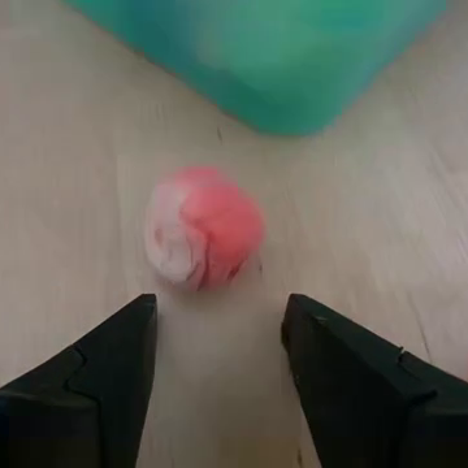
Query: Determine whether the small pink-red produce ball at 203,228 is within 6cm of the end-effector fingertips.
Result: Yes
